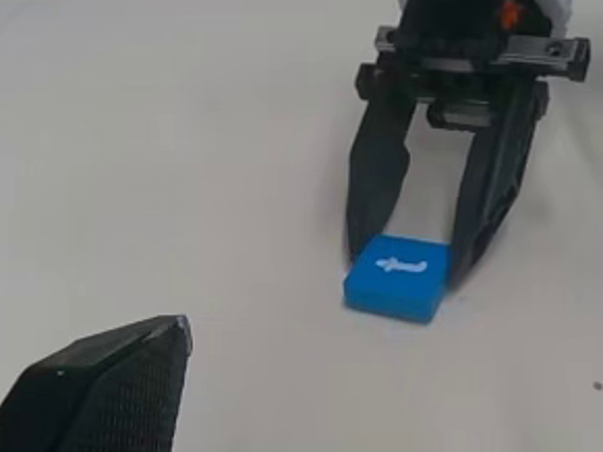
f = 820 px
Operator: Of the spot at (131,428) and the spot at (593,332), which one is farther from the camera? Tell me briefly.
Robot: The spot at (593,332) is the more distant one.
Operator: In terms of depth, which comes first from the camera: the spot at (568,193) or the spot at (405,361)? Tell me briefly.
Robot: The spot at (405,361) is in front.
Operator: the depth at the spot at (374,90)? A rough figure will do. Tell me briefly.
Robot: Approximately 13 inches.
Operator: Say the depth of the spot at (405,42). A rough figure will do. Tell me briefly.
Robot: Its depth is about 12 inches.
Operator: What's the camera depth reading for the spot at (473,23)? A rough figure will do. Tell me briefly.
Robot: Roughly 11 inches.
Operator: I'm wondering how far the spot at (593,332) is from the spot at (131,428). A rough figure will do. Tell me briefly.
Robot: It's about 8 inches.
